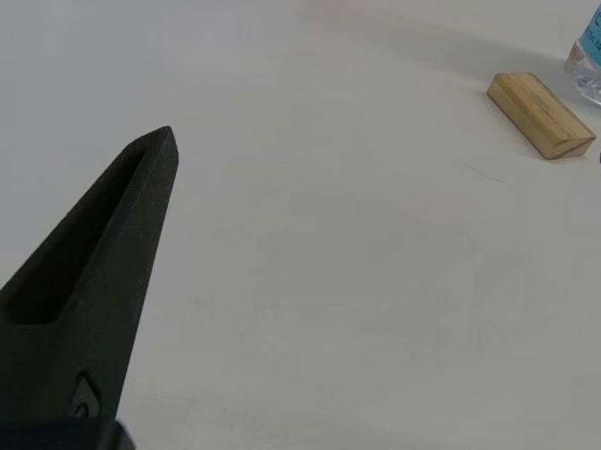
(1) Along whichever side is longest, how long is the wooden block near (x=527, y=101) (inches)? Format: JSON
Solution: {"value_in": 2.6}
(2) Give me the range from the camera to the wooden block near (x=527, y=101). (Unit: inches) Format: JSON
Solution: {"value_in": 12.7}
